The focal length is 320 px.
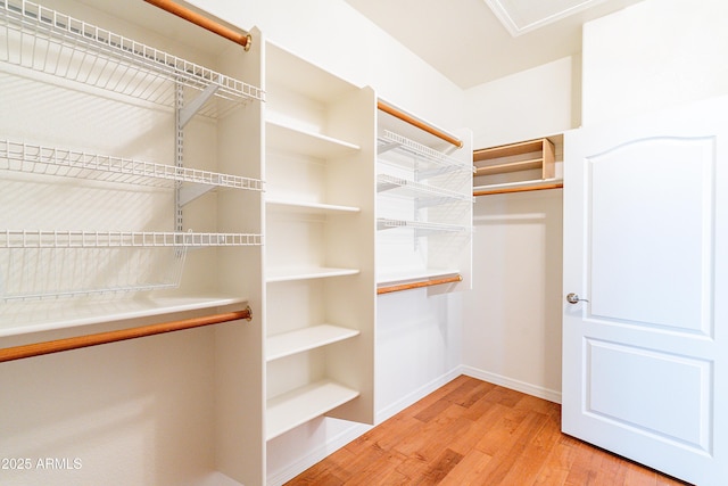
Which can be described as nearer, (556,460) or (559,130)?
(556,460)

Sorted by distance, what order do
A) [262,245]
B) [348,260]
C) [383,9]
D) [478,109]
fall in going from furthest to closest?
[478,109] > [383,9] > [348,260] > [262,245]

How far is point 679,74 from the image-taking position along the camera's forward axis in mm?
1977

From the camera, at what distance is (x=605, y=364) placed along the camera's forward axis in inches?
79.7

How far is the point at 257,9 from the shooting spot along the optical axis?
1.57 meters

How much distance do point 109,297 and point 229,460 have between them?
2.68 feet

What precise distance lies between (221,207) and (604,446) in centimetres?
261

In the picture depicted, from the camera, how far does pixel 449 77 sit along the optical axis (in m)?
2.95

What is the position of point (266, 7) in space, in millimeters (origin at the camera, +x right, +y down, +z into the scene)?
(-482, -1166, 1608)

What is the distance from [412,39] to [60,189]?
2299 millimetres

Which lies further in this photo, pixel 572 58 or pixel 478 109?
pixel 478 109

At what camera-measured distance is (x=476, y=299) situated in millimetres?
3076

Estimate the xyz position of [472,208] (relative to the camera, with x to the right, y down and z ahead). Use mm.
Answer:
(931, -293, 2783)

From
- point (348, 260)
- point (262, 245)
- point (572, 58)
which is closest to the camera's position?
point (262, 245)

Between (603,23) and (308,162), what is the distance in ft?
7.34

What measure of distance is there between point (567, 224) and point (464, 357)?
1627 mm

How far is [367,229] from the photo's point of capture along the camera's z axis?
1668 millimetres

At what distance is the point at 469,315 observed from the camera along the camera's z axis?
10.2ft

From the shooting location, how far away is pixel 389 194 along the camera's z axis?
2.33 meters

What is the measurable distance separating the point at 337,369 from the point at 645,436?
1.82 meters

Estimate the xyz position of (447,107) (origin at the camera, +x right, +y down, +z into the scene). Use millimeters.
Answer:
(764, -1237, 2967)

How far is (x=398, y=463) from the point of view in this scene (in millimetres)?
1893

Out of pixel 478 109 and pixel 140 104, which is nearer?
pixel 140 104
